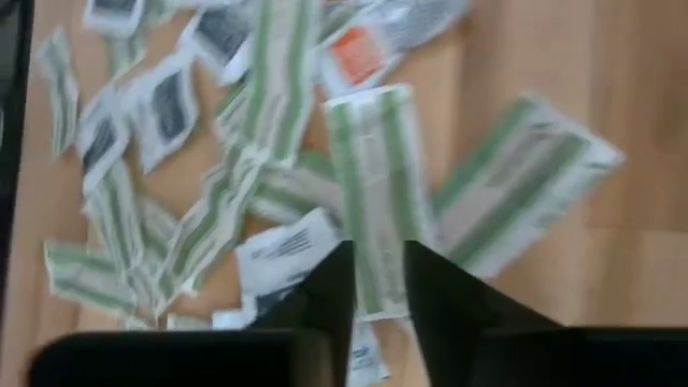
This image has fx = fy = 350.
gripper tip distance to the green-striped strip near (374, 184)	37mm
